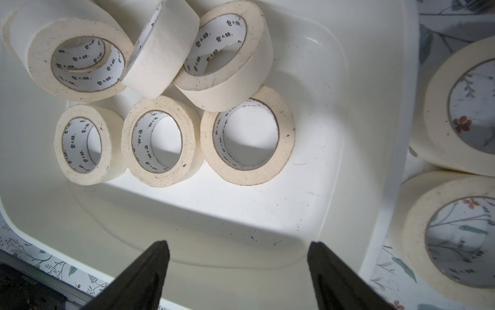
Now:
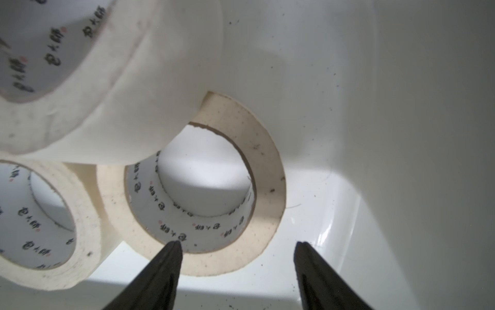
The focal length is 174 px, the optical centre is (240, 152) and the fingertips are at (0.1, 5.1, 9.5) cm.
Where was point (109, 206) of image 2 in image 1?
[203, 137]
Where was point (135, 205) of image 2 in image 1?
[214, 140]
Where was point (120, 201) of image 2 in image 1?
[209, 135]
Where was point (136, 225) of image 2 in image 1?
[213, 150]
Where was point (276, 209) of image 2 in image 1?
[288, 147]
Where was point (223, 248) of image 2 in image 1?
[257, 168]
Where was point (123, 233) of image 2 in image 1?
[205, 154]
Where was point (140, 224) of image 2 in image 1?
[215, 150]
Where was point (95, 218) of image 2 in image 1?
[193, 144]
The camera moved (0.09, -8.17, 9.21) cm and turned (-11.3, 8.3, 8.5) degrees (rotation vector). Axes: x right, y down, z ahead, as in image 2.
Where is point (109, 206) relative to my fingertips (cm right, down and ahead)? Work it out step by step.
Same point in image 1: (203, 137)
Lens distortion: small
Without the rotation = (203, 137) rotated by (11.3, -8.3, -8.5) degrees = (169, 108)
Shift in y = 108 − 206 = -98 px
Pixels from centre = 108 − 152 = -44 px
Depth = (focal length × move down − pixels from centre × move ahead) / shift = (174 × (-8.17) − (-44) × 9.21) / (-98) = (-1421.58 − (-405.24)) / (-98) = -1016.34 / (-98) = 10.4 cm
Right of the camera ≈ -7.8 cm
Down from the camera ≈ 3.0 cm
From the fingertips = (right, down, depth) − fingertips = (-7.8, 3.0, 10.4) − (0.1, 5.1, 9.5) = (-7.9, -2.1, 0.9) cm
Between the fingers? no
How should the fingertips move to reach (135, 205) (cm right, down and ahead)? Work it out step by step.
Same point in image 1: (214, 140)
Lens distortion: small
Without the rotation = (214, 140) rotated by (11.3, -8.3, -8.5) degrees = (182, 110)
Shift in y = 110 − 205 = -95 px
Pixels from centre = 110 − 152 = -42 px
Depth = (focal length × move down − pixels from centre × move ahead) / shift = (174 × (-8.17) − (-42) × 9.21) / (-95) = (-1421.58 − (-386.82)) / (-95) = -1034.76 / (-95) = 10.9 cm
Right of the camera ≈ -6.6 cm
Down from the camera ≈ 3.1 cm
From the fingertips = (right, down, depth) − fingertips = (-6.6, 3.1, 10.9) − (0.1, 5.1, 9.5) = (-6.7, -2.0, 1.4) cm
Between the fingers? no
